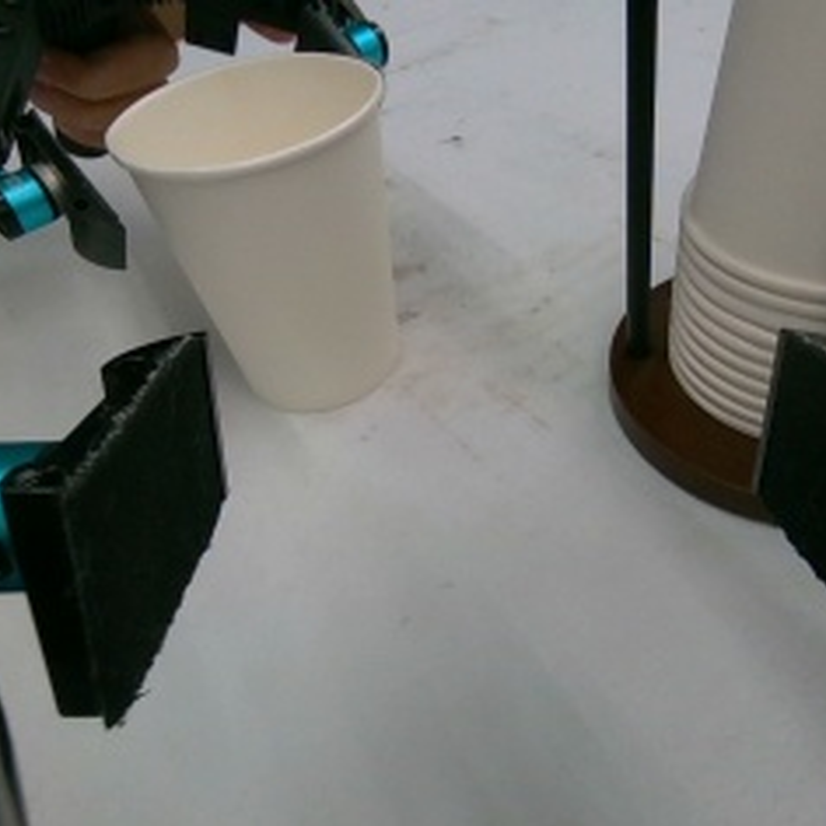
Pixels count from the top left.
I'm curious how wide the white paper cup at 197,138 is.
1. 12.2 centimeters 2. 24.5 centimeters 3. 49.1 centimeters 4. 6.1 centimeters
4
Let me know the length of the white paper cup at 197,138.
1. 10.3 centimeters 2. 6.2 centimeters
1
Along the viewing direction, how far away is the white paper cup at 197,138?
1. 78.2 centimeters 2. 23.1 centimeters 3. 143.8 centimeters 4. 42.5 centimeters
2
